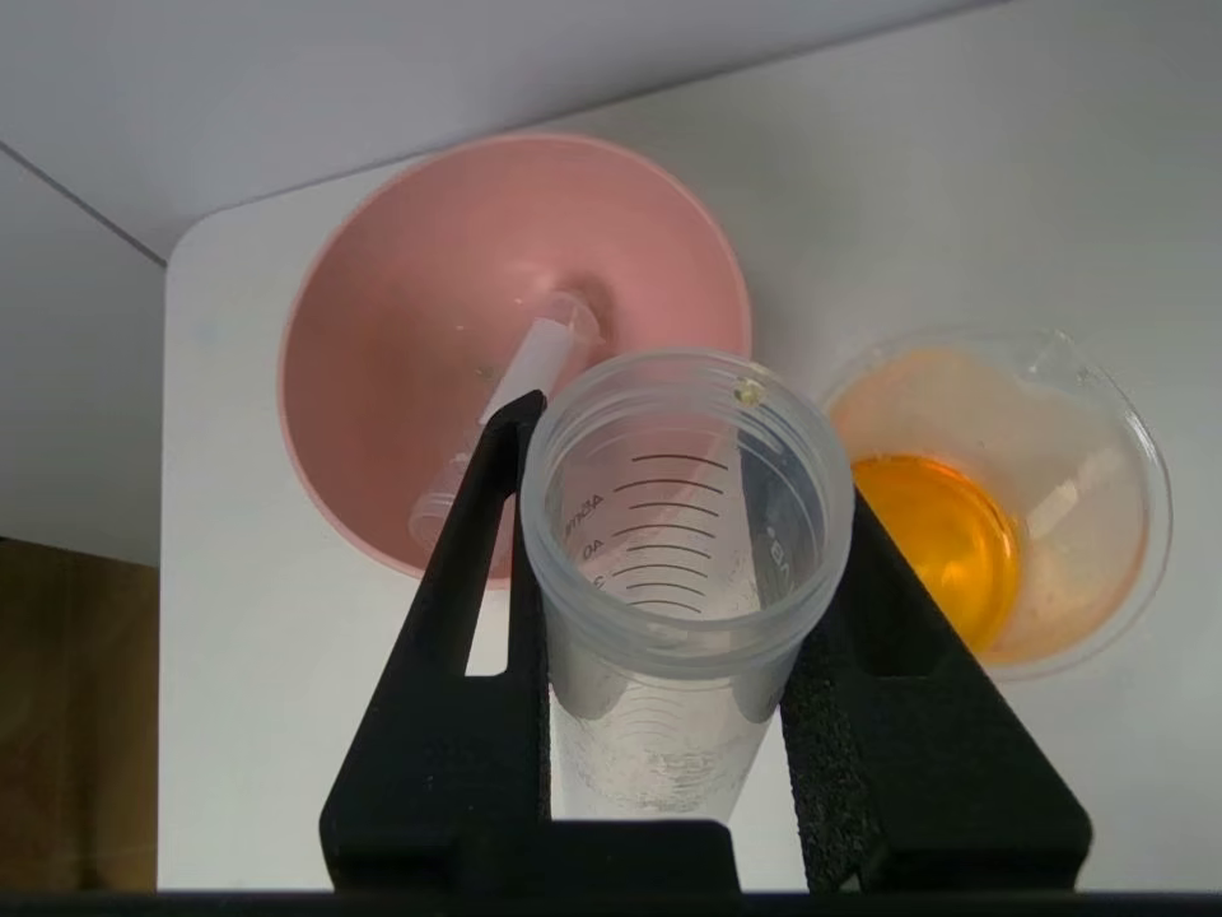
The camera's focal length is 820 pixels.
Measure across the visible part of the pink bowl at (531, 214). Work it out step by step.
Real size ≈ 14.9 cm
Edge pixels: (290, 454), (685, 189)
Size in pixels = √((685 − 290)² + (454 − 189)²) = 476 px
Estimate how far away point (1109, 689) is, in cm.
26.2
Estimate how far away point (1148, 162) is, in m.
0.305
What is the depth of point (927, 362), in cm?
30.2
